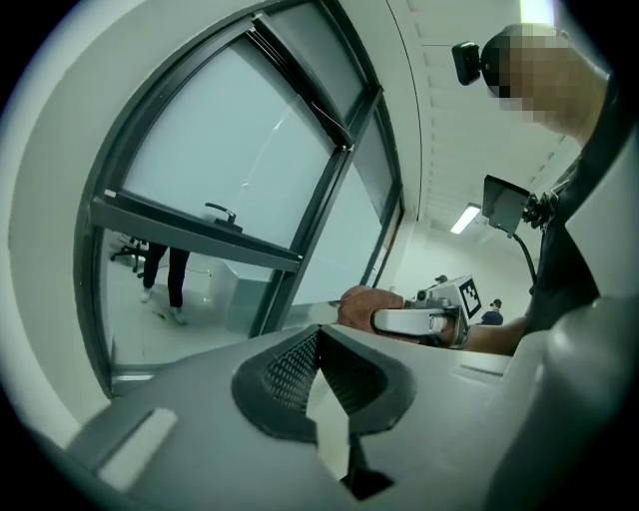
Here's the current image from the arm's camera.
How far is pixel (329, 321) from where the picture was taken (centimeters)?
Roughly 197.5 centimeters.
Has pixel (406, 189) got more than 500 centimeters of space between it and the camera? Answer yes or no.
no
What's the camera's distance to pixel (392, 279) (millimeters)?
Estimated at 3123 millimeters.
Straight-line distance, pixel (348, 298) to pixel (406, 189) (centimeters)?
Roughly 304.6 centimeters.
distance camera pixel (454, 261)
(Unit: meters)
Its depth is about 3.105 meters.
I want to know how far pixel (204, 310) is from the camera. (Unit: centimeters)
Around 63.4 centimeters.
